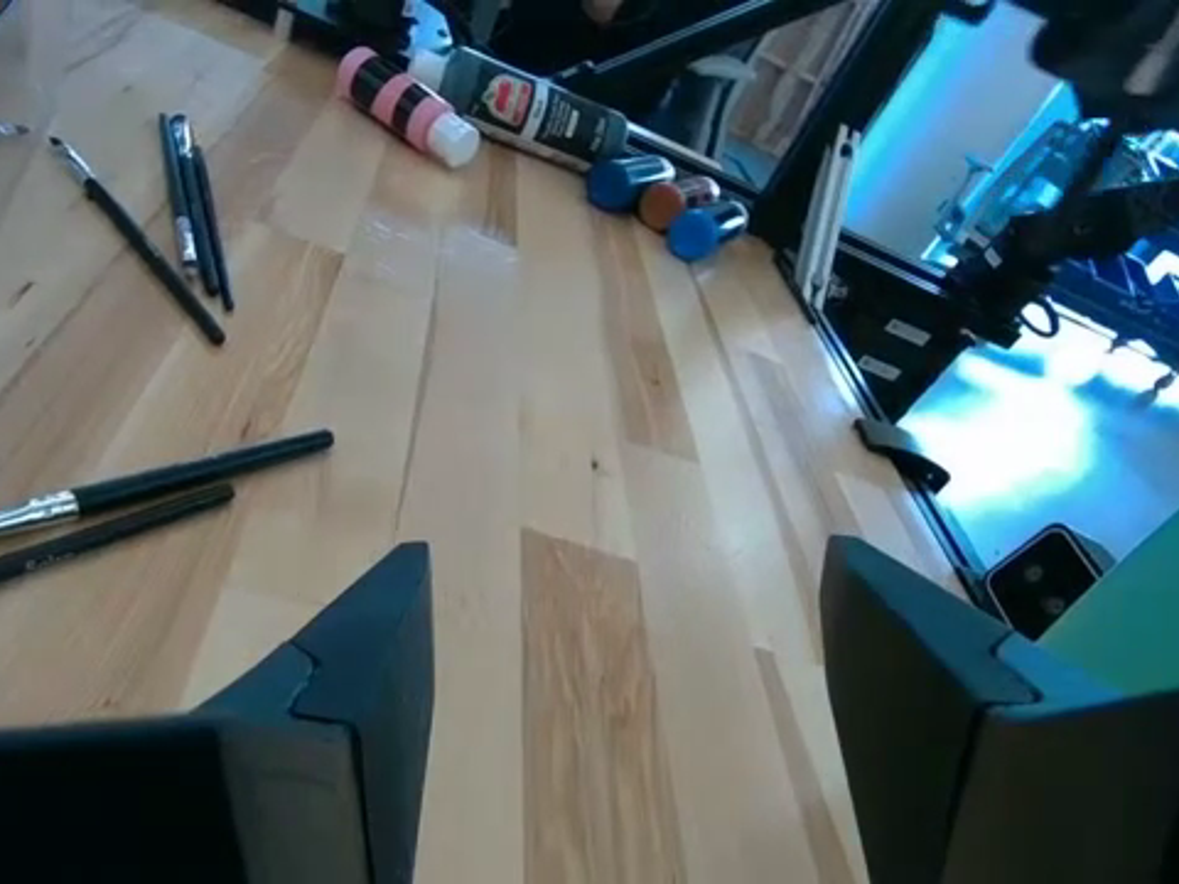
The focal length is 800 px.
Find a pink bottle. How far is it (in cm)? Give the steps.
Position in the image: (377, 84)
Edge pixels: (342, 60), (473, 156)
Apparent size = sqrt((473 - 342)**2 + (156 - 60)**2) = 162 px
Real size ~ 10.7 cm
Distance = focal length * real size / apparent size = 800 * 10.7 / 162 = 52.8 cm
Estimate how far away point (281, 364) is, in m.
0.292
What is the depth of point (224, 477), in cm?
24.0
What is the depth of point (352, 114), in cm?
50.6
